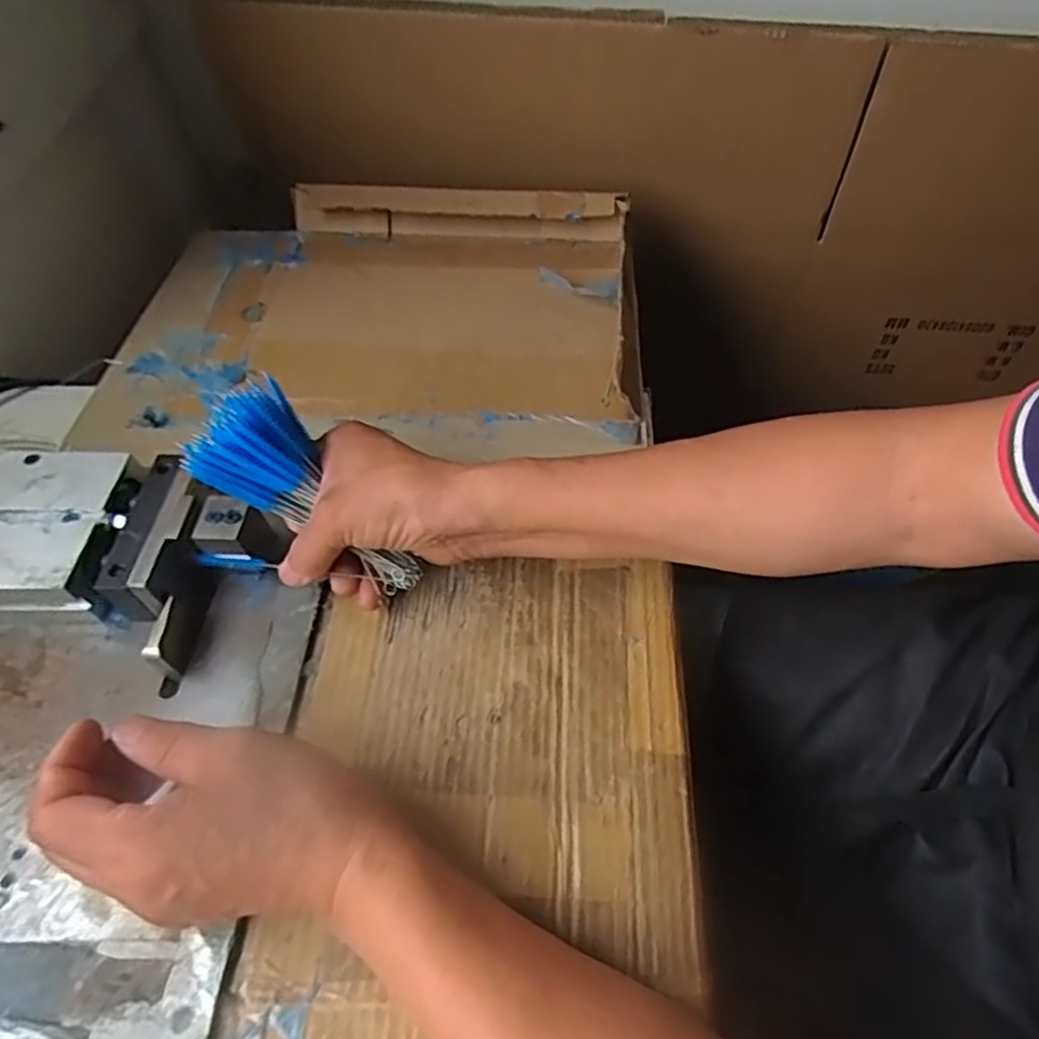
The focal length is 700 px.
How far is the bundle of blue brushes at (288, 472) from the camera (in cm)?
39.4
